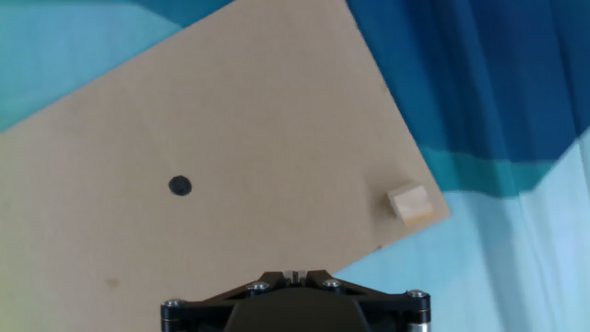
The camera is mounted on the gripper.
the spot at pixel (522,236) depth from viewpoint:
370 millimetres.
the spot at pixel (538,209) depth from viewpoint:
368 millimetres.
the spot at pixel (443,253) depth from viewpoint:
368 millimetres.
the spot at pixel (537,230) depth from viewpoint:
370 millimetres.
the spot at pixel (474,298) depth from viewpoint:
372 millimetres.
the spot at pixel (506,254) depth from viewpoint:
371 millimetres.
